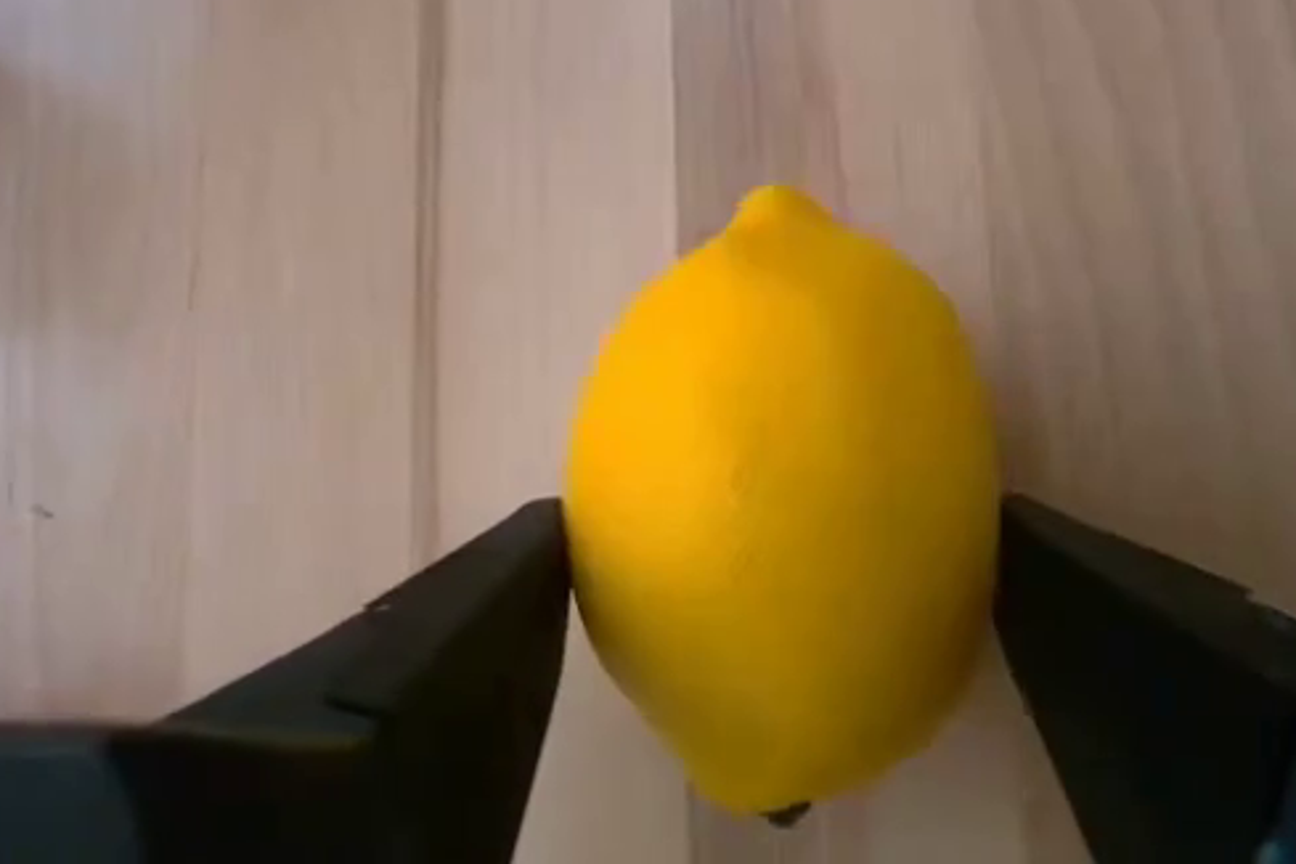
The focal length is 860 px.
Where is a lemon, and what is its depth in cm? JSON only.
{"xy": [780, 462], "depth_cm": 8.1}
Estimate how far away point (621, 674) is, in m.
0.093
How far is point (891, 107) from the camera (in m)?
0.128
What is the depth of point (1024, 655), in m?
0.092
